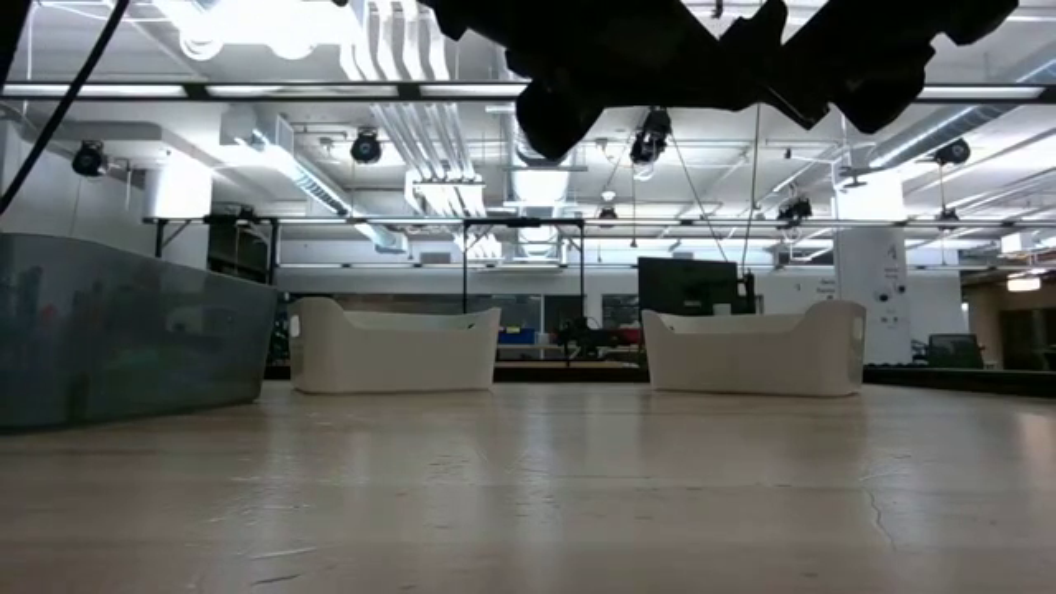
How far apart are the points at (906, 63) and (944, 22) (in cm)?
2.7
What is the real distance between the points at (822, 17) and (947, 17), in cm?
4.8
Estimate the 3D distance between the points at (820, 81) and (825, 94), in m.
0.10
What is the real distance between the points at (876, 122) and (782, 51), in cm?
11.0
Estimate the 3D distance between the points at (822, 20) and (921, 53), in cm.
5.4
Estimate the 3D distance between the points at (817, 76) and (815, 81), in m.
0.004
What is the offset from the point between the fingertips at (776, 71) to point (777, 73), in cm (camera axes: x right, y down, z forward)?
0.0, 0.2, -0.2
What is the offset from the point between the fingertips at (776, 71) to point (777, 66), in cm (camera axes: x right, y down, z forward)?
-0.1, 0.0, -0.5
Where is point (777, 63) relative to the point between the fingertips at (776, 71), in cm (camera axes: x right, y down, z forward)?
-0.1, -0.2, -0.5
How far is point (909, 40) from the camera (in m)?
0.24
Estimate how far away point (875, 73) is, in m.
0.26
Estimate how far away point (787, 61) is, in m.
0.25
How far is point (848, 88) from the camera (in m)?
0.33
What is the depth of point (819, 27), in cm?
24.2
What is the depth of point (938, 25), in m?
0.23
